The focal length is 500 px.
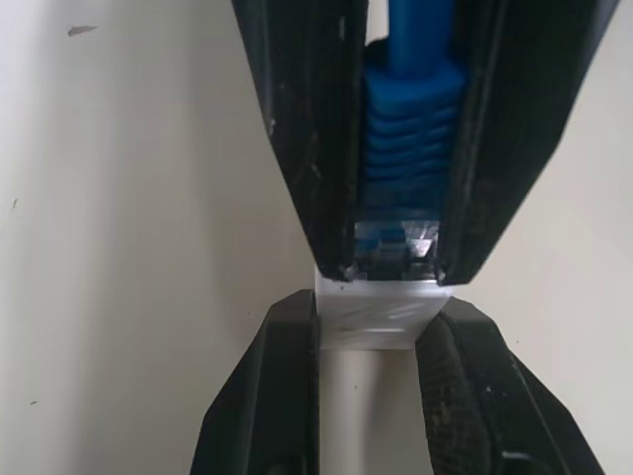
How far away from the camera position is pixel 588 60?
0.05m

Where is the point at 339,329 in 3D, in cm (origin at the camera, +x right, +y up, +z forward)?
(0.4, -1.7, 8.8)

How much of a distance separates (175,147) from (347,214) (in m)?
0.07

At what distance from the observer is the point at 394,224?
6.4cm

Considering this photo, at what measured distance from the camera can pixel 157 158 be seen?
0.375 ft

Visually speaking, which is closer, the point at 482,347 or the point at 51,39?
the point at 482,347

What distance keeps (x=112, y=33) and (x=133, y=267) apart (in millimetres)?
62

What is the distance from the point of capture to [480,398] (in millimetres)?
62

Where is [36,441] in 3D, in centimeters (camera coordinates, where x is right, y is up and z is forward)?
(-5.3, -3.9, 9.3)

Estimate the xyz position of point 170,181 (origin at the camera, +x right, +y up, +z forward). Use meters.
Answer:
(-0.033, 0.012, 0.113)

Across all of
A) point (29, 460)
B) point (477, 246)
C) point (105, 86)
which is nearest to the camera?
point (477, 246)

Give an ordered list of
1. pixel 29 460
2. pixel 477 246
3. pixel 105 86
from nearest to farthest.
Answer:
pixel 477 246 → pixel 29 460 → pixel 105 86

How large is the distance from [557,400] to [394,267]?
2.7cm

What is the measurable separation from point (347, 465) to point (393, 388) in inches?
0.67

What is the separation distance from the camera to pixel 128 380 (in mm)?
97

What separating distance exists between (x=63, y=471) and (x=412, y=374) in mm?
69

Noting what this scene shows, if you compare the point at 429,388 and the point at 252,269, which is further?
the point at 252,269

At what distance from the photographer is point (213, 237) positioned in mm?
108

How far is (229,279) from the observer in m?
0.10

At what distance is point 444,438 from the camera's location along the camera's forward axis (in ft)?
0.24

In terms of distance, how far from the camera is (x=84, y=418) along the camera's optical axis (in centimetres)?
9.5

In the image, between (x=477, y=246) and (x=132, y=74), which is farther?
(x=132, y=74)

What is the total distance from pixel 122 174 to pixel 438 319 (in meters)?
0.08
